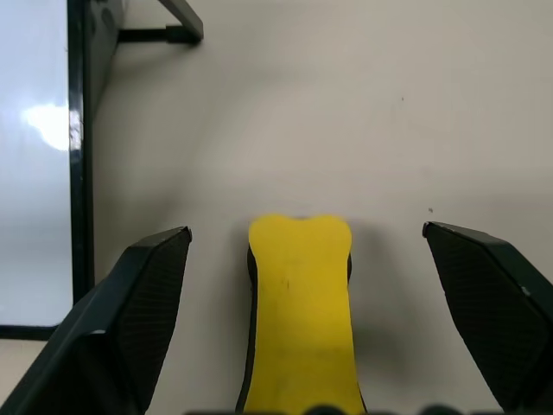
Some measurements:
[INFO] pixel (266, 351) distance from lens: 0.10 meters
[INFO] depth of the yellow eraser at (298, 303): 0.10 meters
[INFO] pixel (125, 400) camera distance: 0.07 meters
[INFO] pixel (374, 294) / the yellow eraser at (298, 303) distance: 0.03 meters
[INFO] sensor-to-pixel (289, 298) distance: 0.10 meters
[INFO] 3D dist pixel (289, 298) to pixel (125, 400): 0.05 meters
